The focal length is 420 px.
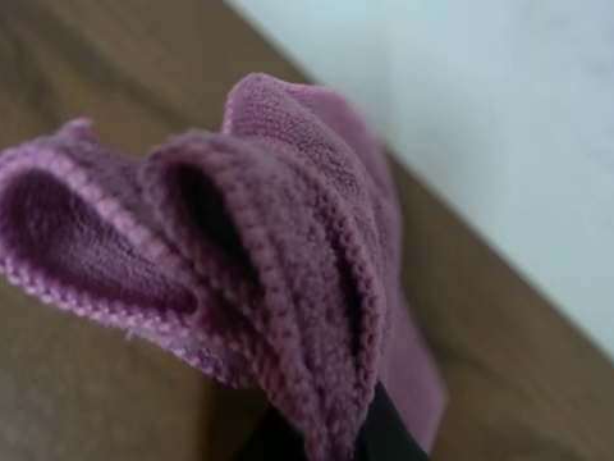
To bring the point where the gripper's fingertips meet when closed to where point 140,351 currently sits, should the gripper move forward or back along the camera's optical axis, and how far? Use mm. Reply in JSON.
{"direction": "forward", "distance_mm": 60}

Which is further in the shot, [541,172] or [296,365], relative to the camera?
[541,172]

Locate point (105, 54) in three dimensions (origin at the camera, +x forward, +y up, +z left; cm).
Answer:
(18.8, 7.8, 8.9)

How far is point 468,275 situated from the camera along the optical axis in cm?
22.8

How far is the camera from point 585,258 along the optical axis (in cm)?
23.0

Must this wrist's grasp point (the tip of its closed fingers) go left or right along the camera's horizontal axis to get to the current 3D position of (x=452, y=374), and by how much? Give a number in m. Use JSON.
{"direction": "right", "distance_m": 0.069}

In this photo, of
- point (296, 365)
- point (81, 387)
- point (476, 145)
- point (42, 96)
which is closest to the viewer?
point (296, 365)

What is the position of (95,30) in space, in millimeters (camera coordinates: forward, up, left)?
(190, 90, 95)

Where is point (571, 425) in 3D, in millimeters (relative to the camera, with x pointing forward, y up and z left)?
(221, -109, -147)

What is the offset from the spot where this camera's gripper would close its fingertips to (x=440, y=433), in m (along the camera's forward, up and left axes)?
(0.095, -0.061, -0.059)

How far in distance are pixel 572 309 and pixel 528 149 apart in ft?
0.366

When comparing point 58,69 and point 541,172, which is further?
point 541,172

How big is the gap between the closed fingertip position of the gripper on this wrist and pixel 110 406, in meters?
0.093

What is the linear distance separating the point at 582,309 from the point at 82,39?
30.6cm

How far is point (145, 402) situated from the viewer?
15.1 cm

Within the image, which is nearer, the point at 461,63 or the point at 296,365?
the point at 296,365

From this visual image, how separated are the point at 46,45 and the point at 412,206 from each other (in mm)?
187

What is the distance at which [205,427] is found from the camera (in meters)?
0.155

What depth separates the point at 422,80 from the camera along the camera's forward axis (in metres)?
0.213

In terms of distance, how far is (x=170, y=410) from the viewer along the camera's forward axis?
0.502 ft

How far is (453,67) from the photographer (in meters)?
0.201

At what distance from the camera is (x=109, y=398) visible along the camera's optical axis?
0.147 metres

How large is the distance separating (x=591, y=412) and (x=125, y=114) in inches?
11.51

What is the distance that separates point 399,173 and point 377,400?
17.9 cm

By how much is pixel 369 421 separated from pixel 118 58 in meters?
0.190

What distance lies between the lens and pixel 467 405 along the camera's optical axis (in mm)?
200

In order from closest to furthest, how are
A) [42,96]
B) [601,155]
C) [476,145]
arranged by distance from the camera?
[42,96], [601,155], [476,145]
